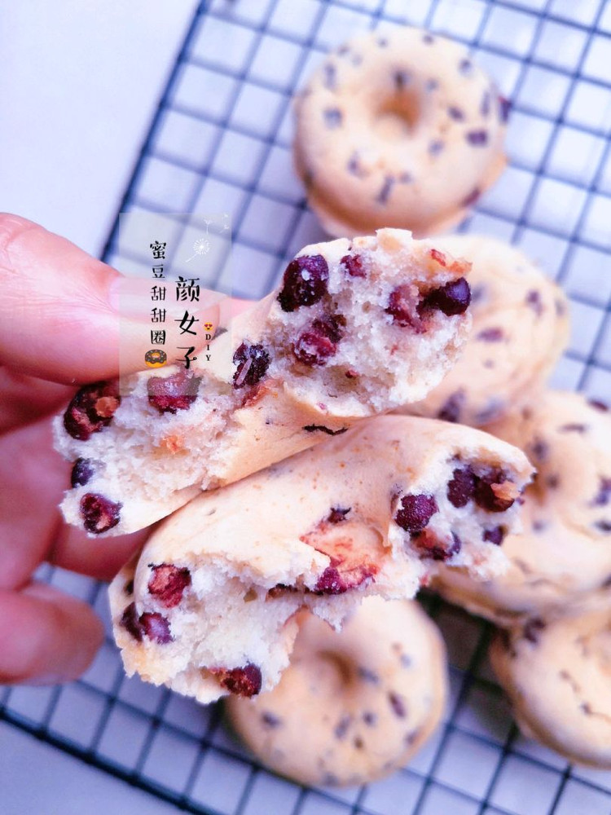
The estimated width of the red bean donut seen at 398,134 is 6.7 cm.
From where the picture was taken, the red bean donut seen at 398,134 is about 35.3 cm away.
